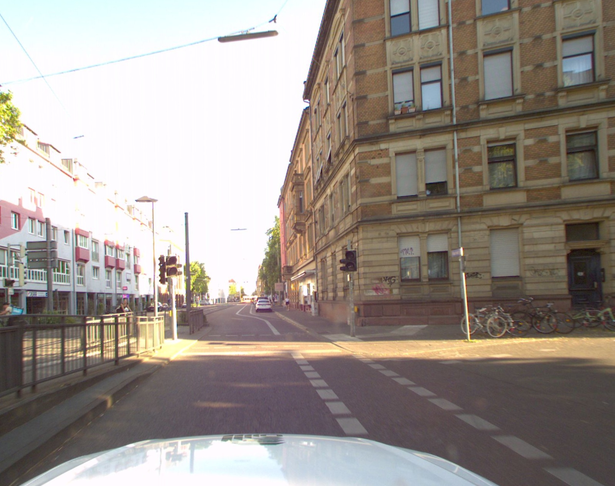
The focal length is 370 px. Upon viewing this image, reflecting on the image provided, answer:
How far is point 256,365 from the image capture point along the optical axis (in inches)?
310

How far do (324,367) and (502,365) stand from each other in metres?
3.51

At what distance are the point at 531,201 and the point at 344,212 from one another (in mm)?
7928

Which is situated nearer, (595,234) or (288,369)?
(288,369)

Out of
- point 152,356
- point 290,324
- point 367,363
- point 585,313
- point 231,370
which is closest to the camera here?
point 231,370

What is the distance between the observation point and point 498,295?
672 inches

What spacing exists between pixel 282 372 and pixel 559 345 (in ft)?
24.4

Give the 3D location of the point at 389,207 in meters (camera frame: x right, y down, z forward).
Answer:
(3.52, -1.47, 17.97)

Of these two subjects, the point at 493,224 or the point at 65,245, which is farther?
the point at 65,245

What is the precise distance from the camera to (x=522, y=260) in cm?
1720

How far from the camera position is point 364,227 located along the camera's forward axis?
18005 millimetres

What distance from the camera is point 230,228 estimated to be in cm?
3699

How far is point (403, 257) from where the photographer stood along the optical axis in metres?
18.3

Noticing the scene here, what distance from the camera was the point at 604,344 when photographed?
10256mm

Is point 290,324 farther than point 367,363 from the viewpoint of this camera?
Yes

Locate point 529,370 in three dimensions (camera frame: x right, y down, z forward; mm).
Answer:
(3975, 2342, 7335)

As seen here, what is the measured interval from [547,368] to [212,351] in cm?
743

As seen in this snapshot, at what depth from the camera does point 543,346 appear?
33.7ft

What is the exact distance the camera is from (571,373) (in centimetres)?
704

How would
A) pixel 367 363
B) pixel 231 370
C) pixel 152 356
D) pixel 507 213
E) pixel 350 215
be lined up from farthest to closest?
pixel 350 215 > pixel 507 213 > pixel 152 356 > pixel 367 363 > pixel 231 370

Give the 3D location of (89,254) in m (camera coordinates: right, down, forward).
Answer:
(-26.52, 1.21, 42.09)

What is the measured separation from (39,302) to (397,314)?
38063 millimetres

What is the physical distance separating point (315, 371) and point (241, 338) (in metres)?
6.74
